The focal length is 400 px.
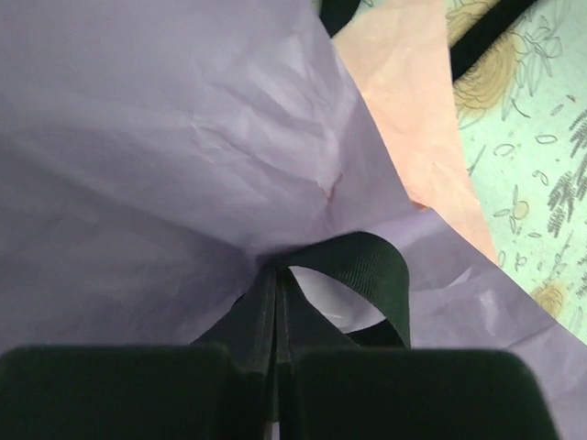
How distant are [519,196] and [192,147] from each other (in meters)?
0.155

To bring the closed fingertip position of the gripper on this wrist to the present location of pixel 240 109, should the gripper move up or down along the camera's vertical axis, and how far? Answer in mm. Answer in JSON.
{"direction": "up", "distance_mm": 59}

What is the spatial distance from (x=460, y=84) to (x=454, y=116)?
0.013m

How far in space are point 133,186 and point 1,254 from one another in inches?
1.84

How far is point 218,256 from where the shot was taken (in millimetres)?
146

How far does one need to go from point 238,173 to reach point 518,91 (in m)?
0.130

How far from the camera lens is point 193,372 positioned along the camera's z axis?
3.2cm

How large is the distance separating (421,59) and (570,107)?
0.283 ft

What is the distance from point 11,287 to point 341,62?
136mm

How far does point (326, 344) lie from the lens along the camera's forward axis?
0.257 feet

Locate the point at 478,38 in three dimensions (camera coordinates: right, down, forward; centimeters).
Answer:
(7.5, -7.4, 16.2)

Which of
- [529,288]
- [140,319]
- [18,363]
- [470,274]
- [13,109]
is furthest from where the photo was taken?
[529,288]

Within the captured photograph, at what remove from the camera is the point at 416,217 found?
160 millimetres

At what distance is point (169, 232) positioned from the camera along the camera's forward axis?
13.9 centimetres

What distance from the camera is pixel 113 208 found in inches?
5.19

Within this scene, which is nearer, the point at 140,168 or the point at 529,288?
the point at 140,168

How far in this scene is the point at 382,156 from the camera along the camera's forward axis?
0.150 meters

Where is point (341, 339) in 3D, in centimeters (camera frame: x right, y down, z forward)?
(1.0, 2.5, 8.3)

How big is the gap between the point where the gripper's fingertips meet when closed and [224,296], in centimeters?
2.3

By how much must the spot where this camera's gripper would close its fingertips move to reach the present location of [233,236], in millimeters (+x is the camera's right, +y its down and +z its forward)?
(-16, -14, -5)

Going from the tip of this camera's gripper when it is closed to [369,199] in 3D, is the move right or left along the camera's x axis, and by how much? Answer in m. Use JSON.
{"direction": "right", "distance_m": 0.034}

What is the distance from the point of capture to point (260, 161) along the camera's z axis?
14.2 centimetres

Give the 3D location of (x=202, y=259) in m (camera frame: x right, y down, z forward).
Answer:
(-0.034, 0.015, 0.145)

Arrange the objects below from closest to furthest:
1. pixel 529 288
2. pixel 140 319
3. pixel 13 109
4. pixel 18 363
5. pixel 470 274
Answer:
pixel 18 363 < pixel 13 109 < pixel 140 319 < pixel 470 274 < pixel 529 288

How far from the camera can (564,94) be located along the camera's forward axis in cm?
18.4

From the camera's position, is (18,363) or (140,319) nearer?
(18,363)

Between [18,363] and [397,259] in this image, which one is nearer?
[18,363]
